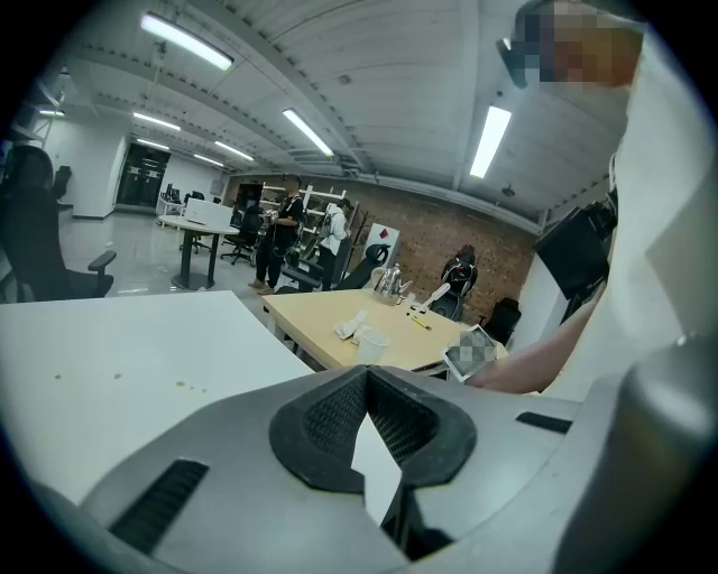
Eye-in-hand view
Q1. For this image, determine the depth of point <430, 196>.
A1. 3.19 meters

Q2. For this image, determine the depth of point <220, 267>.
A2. 2.31 meters

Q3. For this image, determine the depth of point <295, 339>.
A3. 0.43 meters

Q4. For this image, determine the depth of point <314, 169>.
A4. 3.80 meters

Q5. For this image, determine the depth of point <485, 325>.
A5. 2.74 meters

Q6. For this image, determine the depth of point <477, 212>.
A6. 2.89 meters

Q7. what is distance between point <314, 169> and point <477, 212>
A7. 3.95 meters

